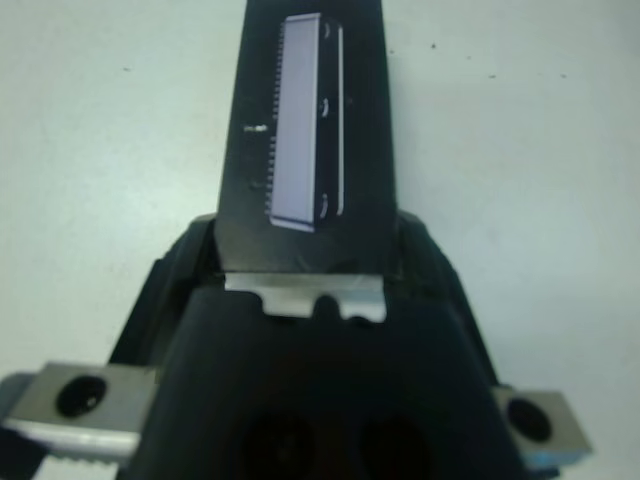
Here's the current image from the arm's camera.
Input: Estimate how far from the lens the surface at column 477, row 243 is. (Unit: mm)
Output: roughly 166 mm
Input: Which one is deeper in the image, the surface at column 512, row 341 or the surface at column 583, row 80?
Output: the surface at column 583, row 80
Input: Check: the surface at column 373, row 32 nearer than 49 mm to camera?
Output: no
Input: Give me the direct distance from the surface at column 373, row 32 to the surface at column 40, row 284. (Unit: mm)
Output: roughly 212 mm
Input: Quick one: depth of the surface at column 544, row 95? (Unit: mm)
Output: roughly 181 mm
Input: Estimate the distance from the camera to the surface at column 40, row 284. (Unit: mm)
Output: roughly 167 mm
